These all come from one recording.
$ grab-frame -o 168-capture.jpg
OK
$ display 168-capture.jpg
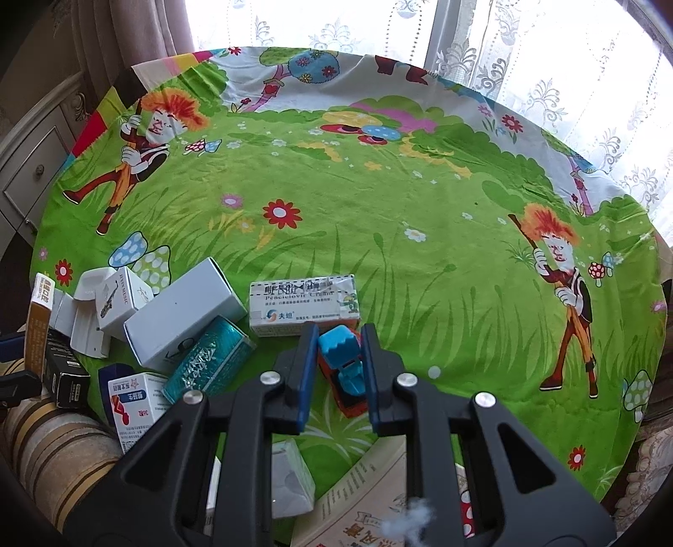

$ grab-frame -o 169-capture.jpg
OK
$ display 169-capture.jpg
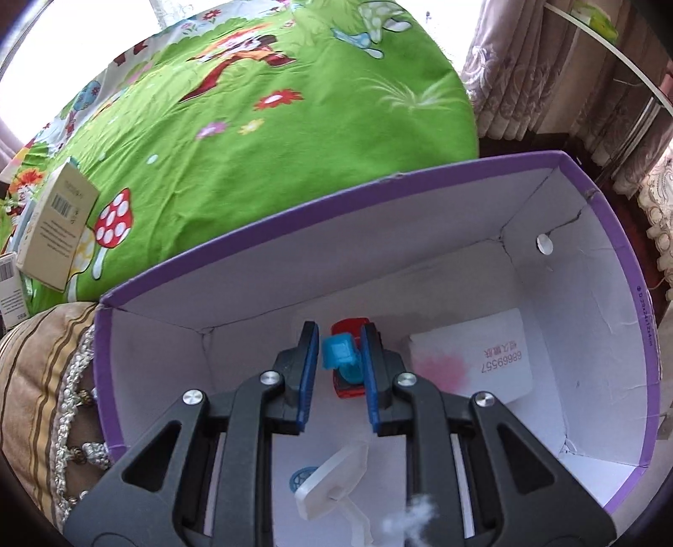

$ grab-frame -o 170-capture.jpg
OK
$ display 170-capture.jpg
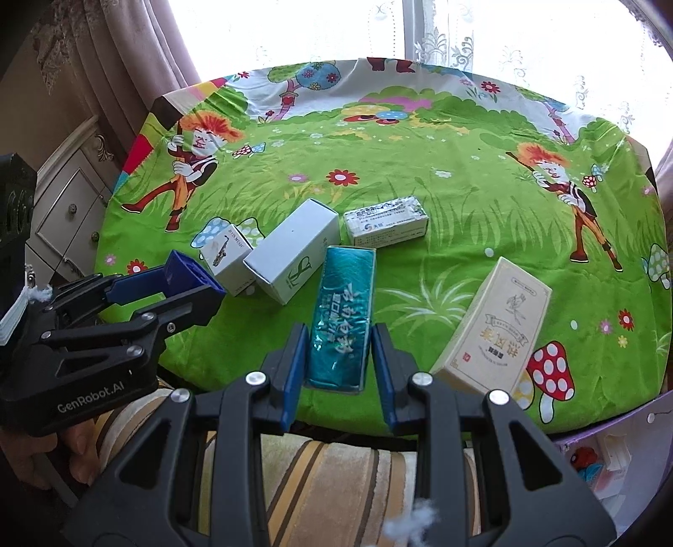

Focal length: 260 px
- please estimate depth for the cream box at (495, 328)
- about 13.7 cm
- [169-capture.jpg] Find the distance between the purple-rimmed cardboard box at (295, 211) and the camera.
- about 10.2 cm
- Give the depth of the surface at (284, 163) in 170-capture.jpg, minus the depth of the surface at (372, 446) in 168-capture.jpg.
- 20.2 cm
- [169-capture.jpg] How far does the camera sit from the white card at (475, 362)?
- about 14.3 cm
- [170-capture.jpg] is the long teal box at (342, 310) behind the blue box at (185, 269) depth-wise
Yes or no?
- no
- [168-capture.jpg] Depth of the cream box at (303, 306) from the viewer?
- about 16.6 cm
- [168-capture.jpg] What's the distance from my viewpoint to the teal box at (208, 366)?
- about 13.3 cm
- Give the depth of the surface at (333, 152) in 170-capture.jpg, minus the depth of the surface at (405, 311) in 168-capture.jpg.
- 14.9 cm
